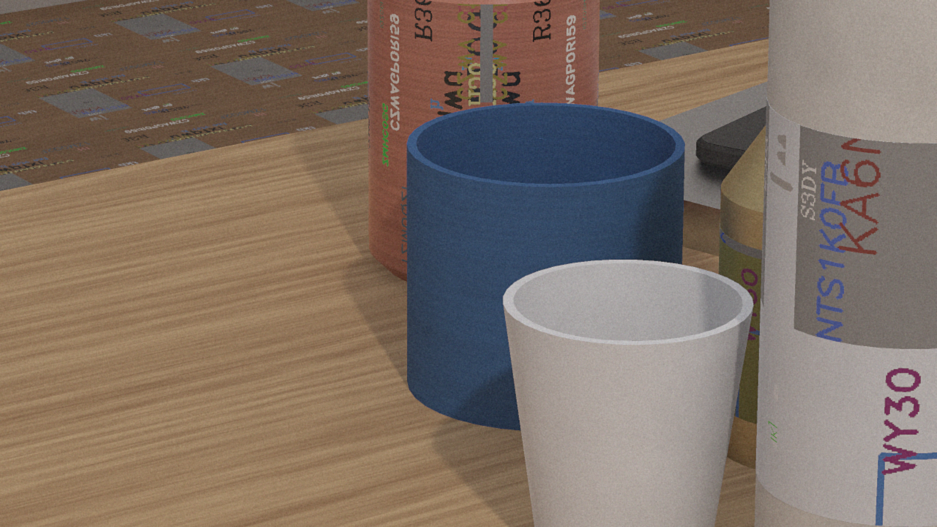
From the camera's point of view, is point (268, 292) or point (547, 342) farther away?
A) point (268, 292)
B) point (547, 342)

A

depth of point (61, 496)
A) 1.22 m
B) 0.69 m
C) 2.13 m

A

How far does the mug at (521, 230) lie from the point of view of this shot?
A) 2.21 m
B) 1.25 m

B

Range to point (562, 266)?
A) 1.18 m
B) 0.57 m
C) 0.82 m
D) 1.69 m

A

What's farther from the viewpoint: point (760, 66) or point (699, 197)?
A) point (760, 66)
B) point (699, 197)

A

